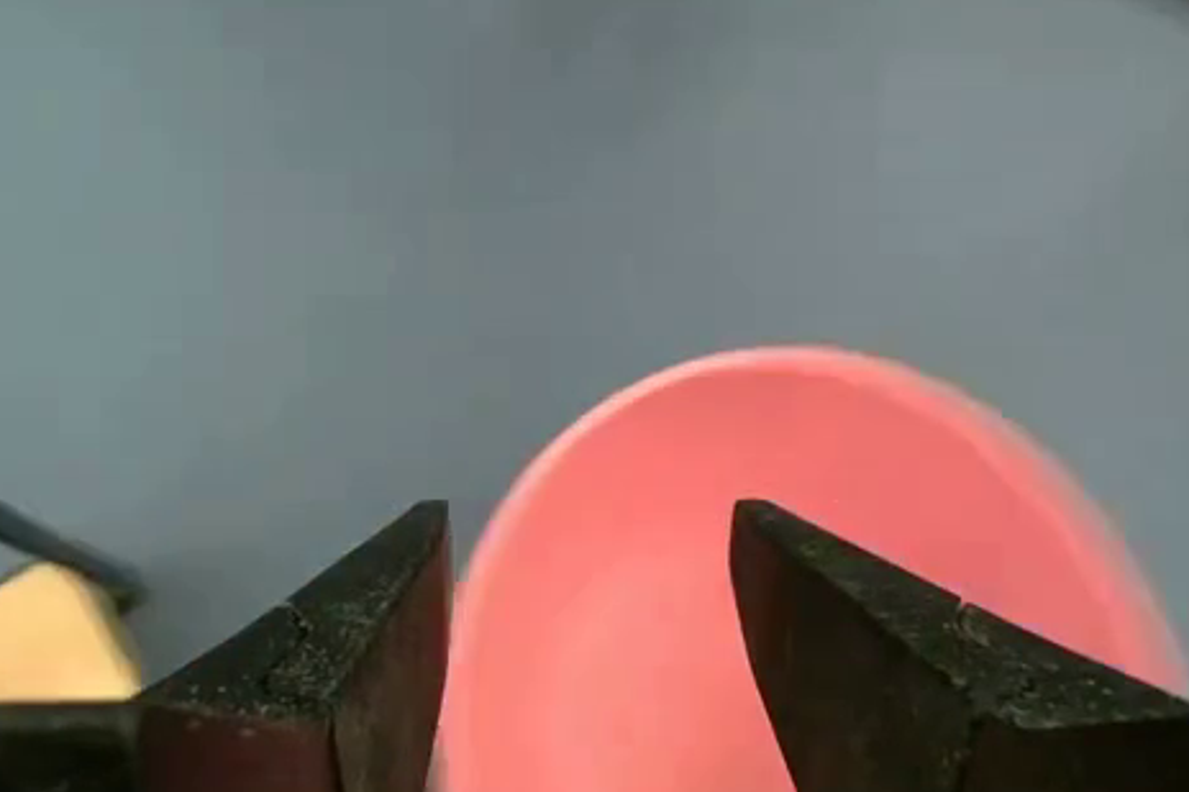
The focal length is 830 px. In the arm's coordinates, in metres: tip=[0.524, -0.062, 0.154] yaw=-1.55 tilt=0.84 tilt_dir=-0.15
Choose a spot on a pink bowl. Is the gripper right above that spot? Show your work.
Pink bowl: at (608, 747)
Where the gripper would land: (457, 692)
Error right in the image ≈ 0.041 m
Error up in the image ≈ -0.015 m
Image right, in the arm's axes = (cos(yaw), sin(yaw)) = (cos(-1.55), sin(-1.55)) = (0.021, -1.000)
Image up, in the arm's axes = (-sin(yaw), cos(yaw)) = (1.000, 0.021)
Move = error right * image right + error up * image up = 0.041 * (0.021, -1.000) + (-0.015) * (1.000, 0.021) = (-0.014, -0.041) m
New position = tip + move = (0.524, -0.062) + (-0.014, -0.041) = (0.510, -0.103) m
Length of the move = sqrt((-0.014)^2 + (-0.041)^2) = 0.043 m
Lined up (within 0.02 m)? 0.043 >= 0.02, so no
